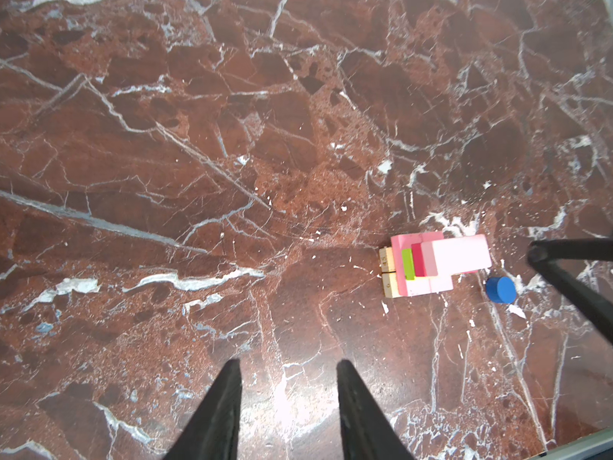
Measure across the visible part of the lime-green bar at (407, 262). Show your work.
Actual size ≈ 3.0 cm
Opposite edges: (406, 249), (410, 280)
Apparent size = sqrt((410 - 406)^2 + (280 - 249)^2) = 31 px
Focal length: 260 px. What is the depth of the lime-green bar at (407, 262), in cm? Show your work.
Distance from the camera = focal length * actual size / apparent size = 260 * 3.0 / 31 = 25.2 cm
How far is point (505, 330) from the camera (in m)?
0.323
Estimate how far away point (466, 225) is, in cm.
33.7
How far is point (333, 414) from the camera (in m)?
0.256
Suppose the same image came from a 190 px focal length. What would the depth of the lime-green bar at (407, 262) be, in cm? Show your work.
Distance from the camera = focal length * actual size / apparent size = 190 * 3.0 / 31 = 18.4 cm
